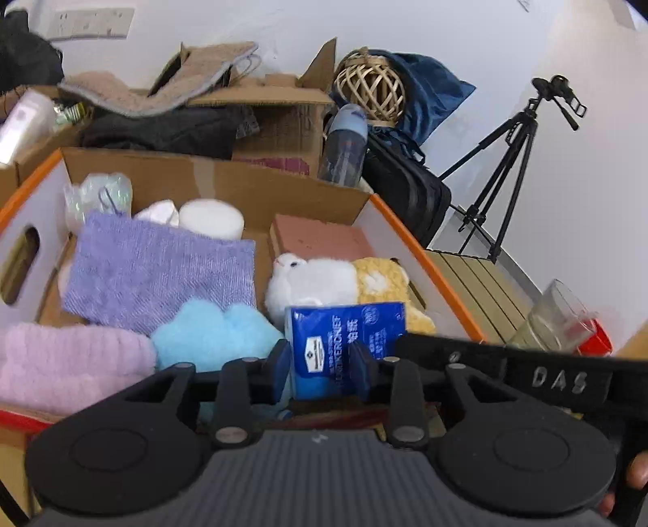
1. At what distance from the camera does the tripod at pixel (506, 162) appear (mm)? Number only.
777
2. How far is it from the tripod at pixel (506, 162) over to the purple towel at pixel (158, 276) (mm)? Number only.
982
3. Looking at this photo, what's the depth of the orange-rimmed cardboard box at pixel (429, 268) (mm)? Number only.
246
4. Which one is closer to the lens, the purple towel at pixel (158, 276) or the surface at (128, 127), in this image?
purple towel at pixel (158, 276)
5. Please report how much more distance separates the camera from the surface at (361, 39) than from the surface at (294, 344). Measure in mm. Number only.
499
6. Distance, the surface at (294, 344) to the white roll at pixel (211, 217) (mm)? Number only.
143
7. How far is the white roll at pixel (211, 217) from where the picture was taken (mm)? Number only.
242
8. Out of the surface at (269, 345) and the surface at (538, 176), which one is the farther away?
surface at (538, 176)
